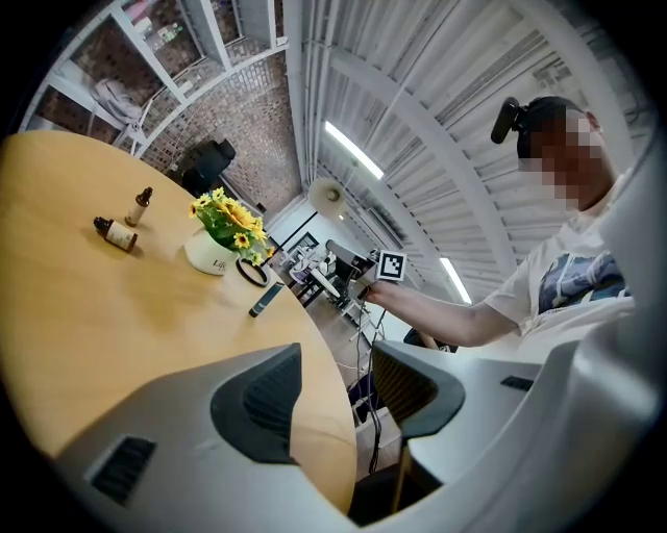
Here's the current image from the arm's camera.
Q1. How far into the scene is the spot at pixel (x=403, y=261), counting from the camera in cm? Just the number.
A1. 34.4

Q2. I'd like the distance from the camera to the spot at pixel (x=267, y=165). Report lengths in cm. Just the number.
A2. 303.8

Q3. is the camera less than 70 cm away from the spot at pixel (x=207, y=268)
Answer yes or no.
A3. Yes

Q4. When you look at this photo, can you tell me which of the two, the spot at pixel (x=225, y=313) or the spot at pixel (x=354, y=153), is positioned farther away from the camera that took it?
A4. spot at pixel (x=354, y=153)

